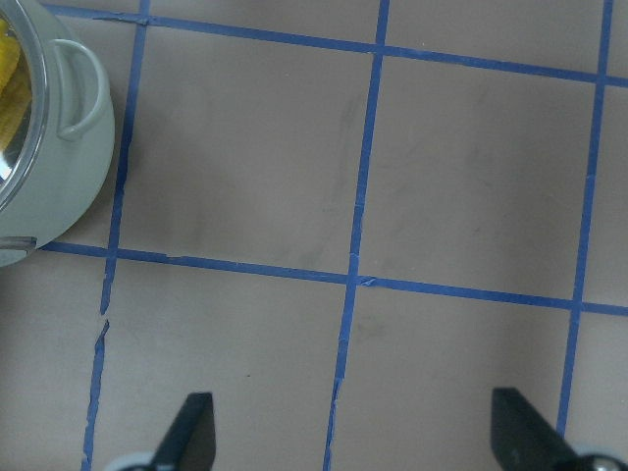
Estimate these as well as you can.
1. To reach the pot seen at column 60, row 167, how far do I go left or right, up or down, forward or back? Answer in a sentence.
Go 21.4 centimetres left, 9.1 centimetres up and 20.3 centimetres forward.
